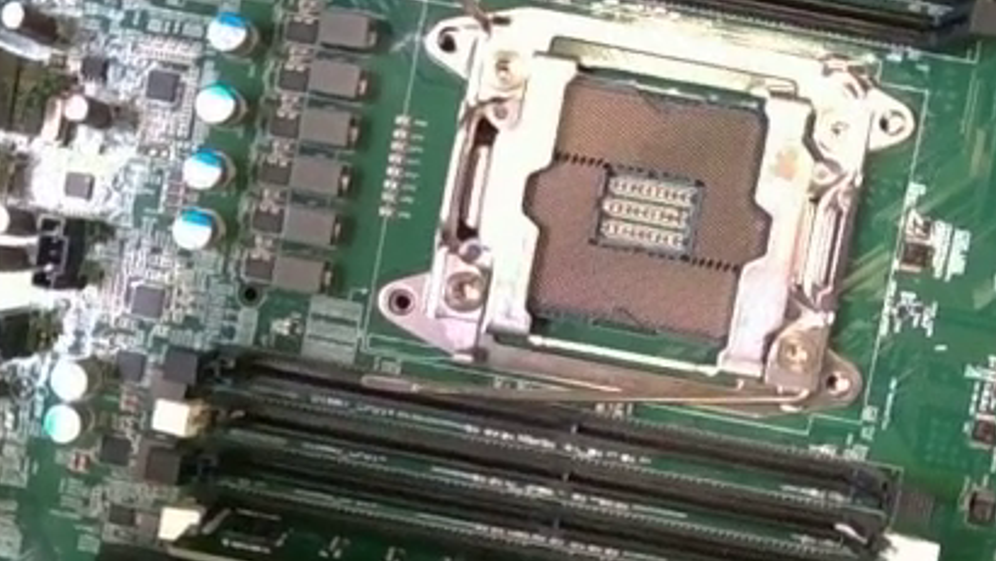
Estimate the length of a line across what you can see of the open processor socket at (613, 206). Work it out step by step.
Physical size ≈ 8.3 cm
Opposite edges: (450, 176), (847, 249)
Apparent size = √((847 - 450)² + (249 - 176)²) = 404 px
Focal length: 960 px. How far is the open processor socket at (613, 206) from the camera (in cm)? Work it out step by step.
Depth = focal length × physical size / apparent size = 960 × 8.3 / 404 = 19.7 cm
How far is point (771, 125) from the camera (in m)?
0.197
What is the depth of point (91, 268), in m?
0.208
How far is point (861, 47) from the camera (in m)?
0.200
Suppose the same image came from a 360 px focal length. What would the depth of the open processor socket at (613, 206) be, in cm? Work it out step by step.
Depth = focal length × physical size / apparent size = 360 × 8.3 / 404 = 7.4 cm
